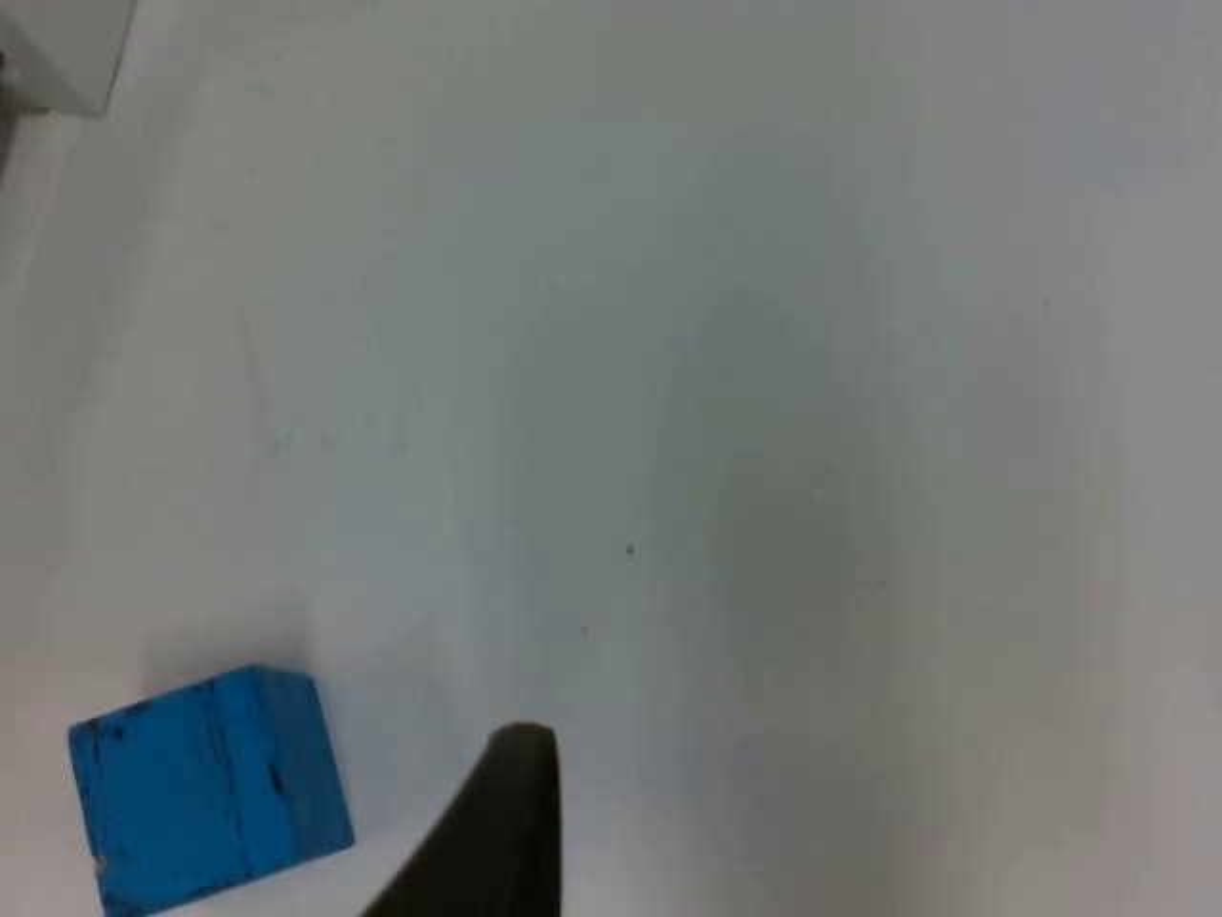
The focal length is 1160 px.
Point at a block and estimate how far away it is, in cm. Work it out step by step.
Pixel: (207, 784)
Opposite edges: (86, 827), (333, 745)
Size in the image = √((333 - 86)² + (827 - 745)²) = 260 px
Actual size ≈ 6.6 cm
Depth = focal length × actual size / size in the image = 1160 × 6.6 / 260 = 29.4 cm
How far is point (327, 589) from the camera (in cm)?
34.3
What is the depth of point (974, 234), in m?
0.362
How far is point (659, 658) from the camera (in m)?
0.334
